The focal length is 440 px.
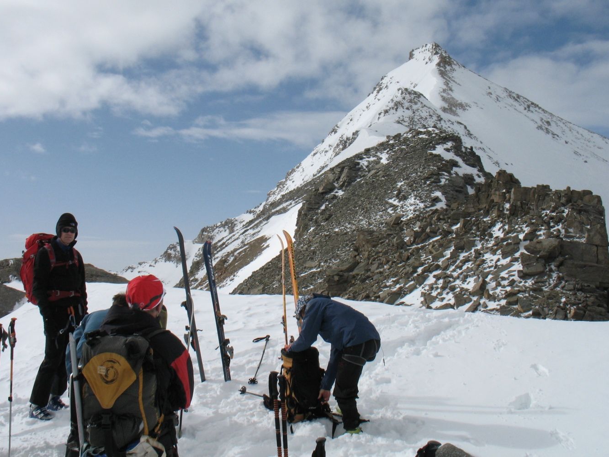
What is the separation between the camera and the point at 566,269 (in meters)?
13.0

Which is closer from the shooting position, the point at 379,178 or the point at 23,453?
the point at 23,453

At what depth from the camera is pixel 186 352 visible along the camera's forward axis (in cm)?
301

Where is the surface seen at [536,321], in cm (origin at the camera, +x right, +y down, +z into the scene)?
(393, 157, 751)

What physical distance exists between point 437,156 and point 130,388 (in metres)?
28.2

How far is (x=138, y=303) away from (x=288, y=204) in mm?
44410

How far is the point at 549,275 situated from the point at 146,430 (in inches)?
520

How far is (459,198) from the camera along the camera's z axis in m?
24.3

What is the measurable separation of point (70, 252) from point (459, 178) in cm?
2466

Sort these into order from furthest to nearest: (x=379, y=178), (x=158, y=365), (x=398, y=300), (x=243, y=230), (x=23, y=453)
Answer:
(x=243, y=230) → (x=379, y=178) → (x=398, y=300) → (x=23, y=453) → (x=158, y=365)

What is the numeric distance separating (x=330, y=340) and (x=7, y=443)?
3.48 meters

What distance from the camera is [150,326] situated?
294cm

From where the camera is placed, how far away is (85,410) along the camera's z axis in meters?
2.82

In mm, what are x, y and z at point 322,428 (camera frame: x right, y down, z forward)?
(189, 2073, 4552)

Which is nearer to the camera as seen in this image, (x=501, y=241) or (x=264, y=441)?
(x=264, y=441)

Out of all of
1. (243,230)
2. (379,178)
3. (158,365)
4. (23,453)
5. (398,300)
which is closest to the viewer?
(158,365)

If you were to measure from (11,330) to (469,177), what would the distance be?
25811 mm

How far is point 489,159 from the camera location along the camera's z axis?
4545 centimetres

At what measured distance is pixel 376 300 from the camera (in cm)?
1543

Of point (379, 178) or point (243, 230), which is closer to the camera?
point (379, 178)

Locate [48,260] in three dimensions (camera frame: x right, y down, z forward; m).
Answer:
(-2.86, 0.36, 4.85)

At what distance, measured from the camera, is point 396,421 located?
4753mm

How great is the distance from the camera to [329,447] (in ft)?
13.8
